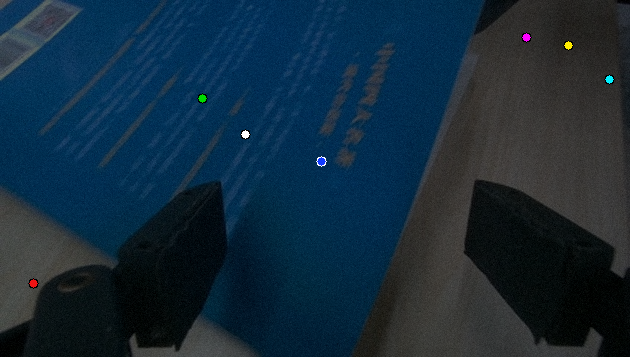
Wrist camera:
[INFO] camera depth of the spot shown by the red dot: 13.5 cm
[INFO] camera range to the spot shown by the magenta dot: 20.2 cm
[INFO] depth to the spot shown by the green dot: 14.8 cm
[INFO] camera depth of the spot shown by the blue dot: 10.5 cm
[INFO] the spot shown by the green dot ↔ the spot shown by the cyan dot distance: 22.3 cm
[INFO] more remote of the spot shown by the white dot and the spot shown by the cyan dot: The spot shown by the cyan dot
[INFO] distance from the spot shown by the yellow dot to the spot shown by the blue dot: 19.5 cm
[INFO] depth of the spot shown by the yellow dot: 19.8 cm
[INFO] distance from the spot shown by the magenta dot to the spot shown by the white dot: 19.2 cm
